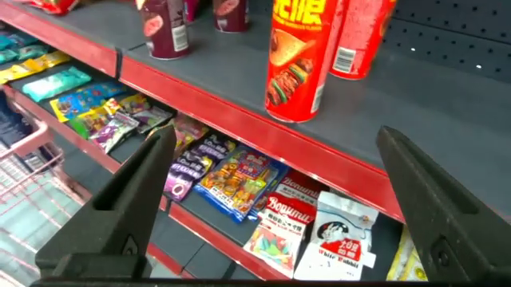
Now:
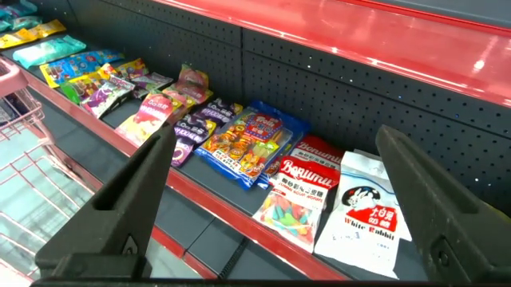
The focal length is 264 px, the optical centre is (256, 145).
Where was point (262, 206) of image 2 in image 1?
[251, 237]
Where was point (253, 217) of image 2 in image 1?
[244, 247]
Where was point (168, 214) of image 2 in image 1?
[166, 234]
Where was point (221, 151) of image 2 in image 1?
[217, 188]
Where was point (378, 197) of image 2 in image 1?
[346, 231]
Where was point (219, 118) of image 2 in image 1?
[215, 155]
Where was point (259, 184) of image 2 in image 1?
[249, 217]
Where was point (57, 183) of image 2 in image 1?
[59, 203]
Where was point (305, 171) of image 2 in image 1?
[287, 208]
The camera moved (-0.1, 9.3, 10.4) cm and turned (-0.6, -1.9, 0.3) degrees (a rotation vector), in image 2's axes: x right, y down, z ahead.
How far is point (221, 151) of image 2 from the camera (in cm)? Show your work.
Same point in image 1: (217, 188)
Lens distortion: small
With the camera's turn undone = (217, 188) rotated by (0.6, 1.9, -0.3) degrees = (226, 185)
Parallax in y = 185 - 151 = 34 px
Pixels from centre = 185 - 145 = 40 px
Depth = (focal length × move down - pixels from centre × move ahead) / parallax = (264 × 9.3 - 40 × 10.4) / 34 = (2455.2 - 416) / 34 = 2039.2 / 34 = 60.0 cm
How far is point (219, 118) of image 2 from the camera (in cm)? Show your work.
Same point in image 1: (215, 155)
Lens distortion: small
With the camera's turn undone = (215, 155) rotated by (0.6, 1.9, -0.3) degrees = (224, 152)
Parallax in y = 152 - 118 = 34 px
Pixels from centre = 152 - 145 = 7 px
Depth = (focal length × move down - pixels from centre × move ahead) / parallax = (264 × 9.3 - 7 × 10.4) / 34 = (2455.2 - 72.8) / 34 = 2382.4 / 34 = 70.1 cm
